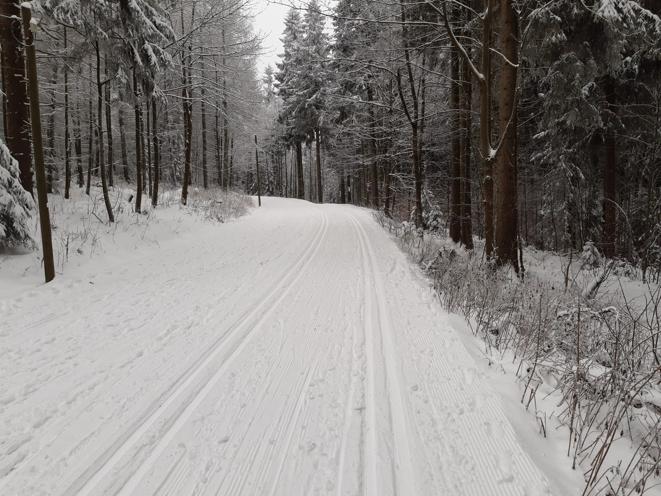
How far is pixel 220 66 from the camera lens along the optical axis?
1430 cm

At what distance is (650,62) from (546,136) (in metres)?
3.47

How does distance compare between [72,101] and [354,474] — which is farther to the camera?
[72,101]

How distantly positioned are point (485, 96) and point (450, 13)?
4.68 meters

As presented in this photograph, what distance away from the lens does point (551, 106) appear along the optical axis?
9211 millimetres

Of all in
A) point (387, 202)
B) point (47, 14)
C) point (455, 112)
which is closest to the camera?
point (47, 14)

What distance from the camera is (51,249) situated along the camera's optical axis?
545 centimetres

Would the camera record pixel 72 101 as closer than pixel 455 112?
No

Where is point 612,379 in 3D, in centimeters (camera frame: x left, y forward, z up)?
(-205, 230, -96)

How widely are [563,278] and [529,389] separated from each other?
7.88 metres

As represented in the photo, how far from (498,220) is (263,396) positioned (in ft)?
20.1

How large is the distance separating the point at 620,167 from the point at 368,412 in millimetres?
14632

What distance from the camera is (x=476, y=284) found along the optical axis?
5.47 m

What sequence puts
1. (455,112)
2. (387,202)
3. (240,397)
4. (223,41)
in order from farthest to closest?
(387,202), (223,41), (455,112), (240,397)

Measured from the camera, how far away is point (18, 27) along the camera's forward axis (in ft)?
22.4

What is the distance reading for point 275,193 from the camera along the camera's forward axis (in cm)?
5384

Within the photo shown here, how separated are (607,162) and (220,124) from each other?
77.8ft

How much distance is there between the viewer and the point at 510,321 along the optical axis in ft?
12.9

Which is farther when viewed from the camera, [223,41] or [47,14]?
[223,41]

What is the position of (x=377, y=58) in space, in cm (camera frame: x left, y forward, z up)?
(-162, 1105, 662)

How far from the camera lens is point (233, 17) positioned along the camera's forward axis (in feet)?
40.1

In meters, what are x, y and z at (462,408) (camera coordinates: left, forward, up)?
(-1.04, 2.49, -1.26)

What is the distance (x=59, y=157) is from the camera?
1588cm
